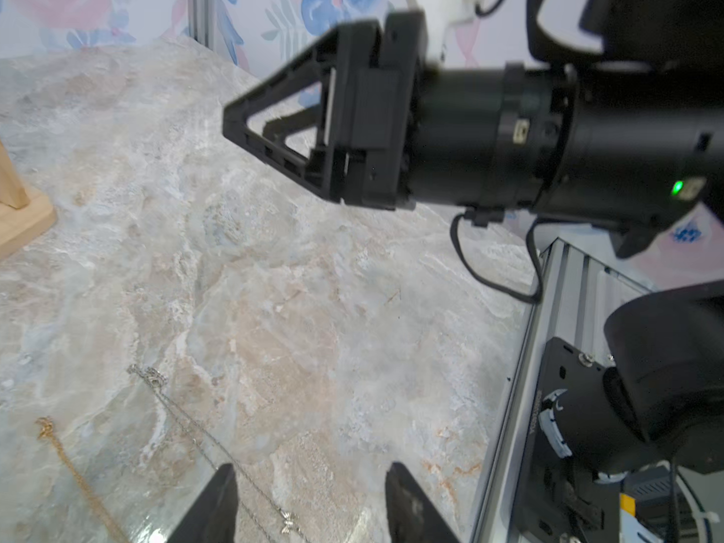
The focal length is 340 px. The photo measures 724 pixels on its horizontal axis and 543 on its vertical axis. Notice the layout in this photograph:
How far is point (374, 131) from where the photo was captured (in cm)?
13.8

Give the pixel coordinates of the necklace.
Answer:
(205, 437)

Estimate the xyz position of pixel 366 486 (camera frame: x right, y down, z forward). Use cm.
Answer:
(0.2, 13.8, 22.8)

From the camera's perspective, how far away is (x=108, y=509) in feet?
0.55

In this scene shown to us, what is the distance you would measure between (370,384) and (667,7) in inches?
9.56

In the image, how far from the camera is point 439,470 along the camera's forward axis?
25.5 centimetres

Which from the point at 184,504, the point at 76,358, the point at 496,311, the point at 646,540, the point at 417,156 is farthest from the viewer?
the point at 496,311

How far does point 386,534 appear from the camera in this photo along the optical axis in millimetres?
214

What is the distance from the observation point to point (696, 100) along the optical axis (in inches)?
5.29

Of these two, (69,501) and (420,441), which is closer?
(69,501)

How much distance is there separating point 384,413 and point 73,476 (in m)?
0.21

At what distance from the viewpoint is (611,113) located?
0.14 meters

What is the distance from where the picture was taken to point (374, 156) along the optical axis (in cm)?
13.9

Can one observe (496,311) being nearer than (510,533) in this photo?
No

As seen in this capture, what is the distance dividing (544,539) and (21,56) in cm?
77.3

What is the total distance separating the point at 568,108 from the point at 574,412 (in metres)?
0.23

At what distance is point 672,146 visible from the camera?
136 millimetres

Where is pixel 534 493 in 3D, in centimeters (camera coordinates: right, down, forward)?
(12.4, 15.3, 26.2)

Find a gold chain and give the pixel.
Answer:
(85,491)
